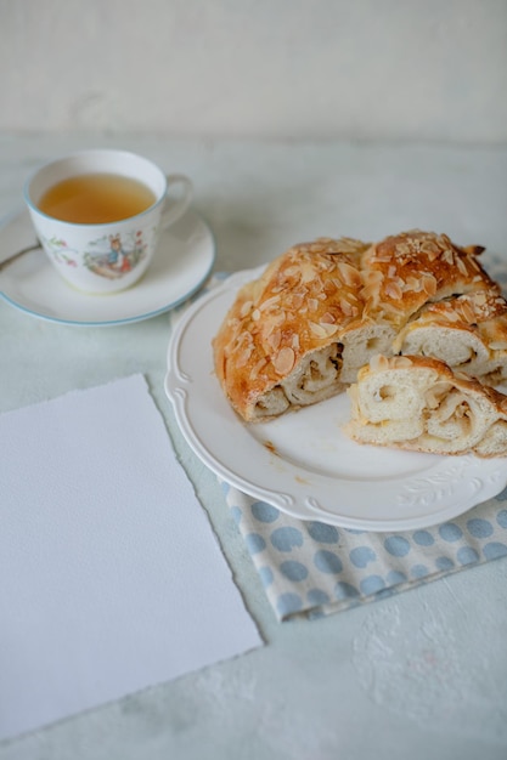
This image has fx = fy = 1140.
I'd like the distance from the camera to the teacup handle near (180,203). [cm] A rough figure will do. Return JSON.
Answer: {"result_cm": 73}
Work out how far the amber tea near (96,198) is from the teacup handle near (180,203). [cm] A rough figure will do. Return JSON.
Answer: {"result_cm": 6}
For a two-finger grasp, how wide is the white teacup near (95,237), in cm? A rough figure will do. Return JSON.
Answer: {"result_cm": 9}
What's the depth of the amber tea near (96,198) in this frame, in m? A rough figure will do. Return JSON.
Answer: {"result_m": 0.71}
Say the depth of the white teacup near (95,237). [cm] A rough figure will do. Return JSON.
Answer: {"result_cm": 67}
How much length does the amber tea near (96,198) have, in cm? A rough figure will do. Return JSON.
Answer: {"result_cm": 7}
